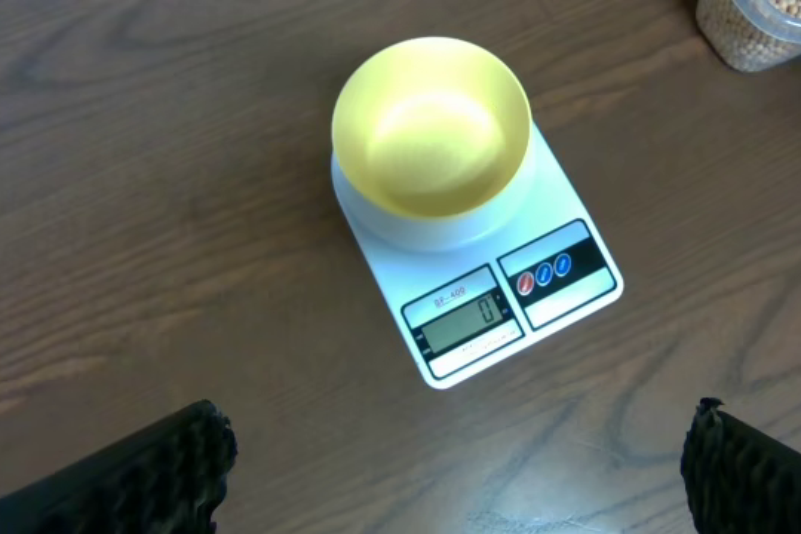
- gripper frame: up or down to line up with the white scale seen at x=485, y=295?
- Down
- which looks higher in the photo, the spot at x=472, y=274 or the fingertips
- The spot at x=472, y=274
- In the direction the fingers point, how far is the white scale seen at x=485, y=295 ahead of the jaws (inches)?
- Roughly 8.4 inches
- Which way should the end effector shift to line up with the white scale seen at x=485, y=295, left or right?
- Right
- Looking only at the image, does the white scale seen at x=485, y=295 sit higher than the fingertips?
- Yes
